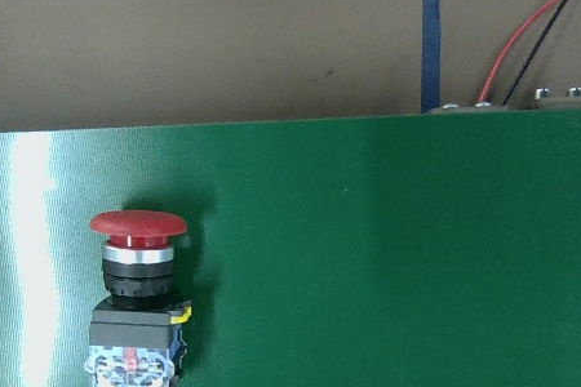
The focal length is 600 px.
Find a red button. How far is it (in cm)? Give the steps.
Location: (132, 227)
Endpoints: (94, 229), (186, 229)
Size in pixels = 186 - 94 = 92 px
Physical size ~ 3.7 cm
Depth = focal length * physical size / size in pixels = 600 * 3.7 / 92 = 24.1 cm
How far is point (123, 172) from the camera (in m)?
0.265
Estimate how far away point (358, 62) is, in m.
0.328
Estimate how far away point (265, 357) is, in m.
0.276
